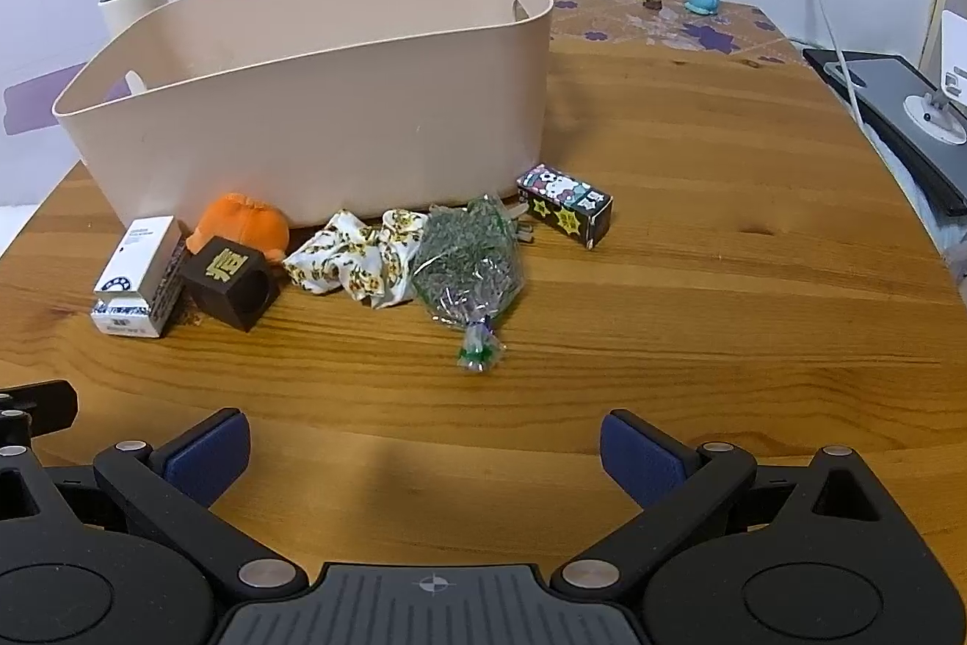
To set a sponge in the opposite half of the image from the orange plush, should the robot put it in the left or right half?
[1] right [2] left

1

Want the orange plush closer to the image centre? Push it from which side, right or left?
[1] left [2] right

1

